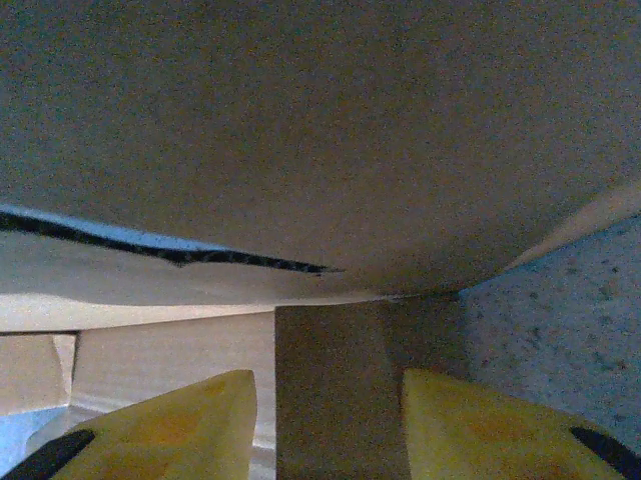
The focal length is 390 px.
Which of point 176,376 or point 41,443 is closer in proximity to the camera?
point 176,376

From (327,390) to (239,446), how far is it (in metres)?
0.035

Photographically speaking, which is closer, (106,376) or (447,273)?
(447,273)

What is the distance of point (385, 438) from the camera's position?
100 millimetres

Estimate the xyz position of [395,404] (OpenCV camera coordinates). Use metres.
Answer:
(0.019, 0.042, 0.102)

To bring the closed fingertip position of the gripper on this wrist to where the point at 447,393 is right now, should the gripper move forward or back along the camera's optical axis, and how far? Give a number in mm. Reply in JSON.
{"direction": "back", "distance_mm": 17}

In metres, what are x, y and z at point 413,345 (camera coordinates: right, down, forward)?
(0.024, 0.027, 0.105)

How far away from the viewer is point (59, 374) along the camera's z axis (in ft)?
0.869

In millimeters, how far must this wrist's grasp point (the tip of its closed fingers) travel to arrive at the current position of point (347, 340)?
20

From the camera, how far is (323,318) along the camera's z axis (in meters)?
0.115

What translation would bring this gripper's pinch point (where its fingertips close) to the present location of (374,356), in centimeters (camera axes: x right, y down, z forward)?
(1.3, -0.4, 1.4)

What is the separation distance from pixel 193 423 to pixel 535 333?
7.7 centimetres

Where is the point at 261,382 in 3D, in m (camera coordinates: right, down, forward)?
(-0.023, 0.053, 0.148)

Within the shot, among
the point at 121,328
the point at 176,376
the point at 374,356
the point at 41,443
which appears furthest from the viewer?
the point at 41,443

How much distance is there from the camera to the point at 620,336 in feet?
0.266

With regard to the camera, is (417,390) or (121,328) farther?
(121,328)

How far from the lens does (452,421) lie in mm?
65

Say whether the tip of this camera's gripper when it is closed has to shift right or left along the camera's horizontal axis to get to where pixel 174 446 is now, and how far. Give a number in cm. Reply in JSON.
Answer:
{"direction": "left", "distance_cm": 2.4}

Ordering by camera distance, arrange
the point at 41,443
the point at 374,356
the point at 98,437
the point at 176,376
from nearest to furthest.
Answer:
the point at 98,437 < the point at 374,356 < the point at 176,376 < the point at 41,443

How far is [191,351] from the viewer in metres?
0.181

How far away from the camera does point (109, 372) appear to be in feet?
0.766

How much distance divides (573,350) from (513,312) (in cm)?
1.5

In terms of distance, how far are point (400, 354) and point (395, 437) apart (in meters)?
0.021

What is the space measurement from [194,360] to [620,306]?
16.0 cm

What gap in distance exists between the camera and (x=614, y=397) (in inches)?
3.16

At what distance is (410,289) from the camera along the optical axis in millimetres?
101

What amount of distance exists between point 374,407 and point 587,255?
0.063m
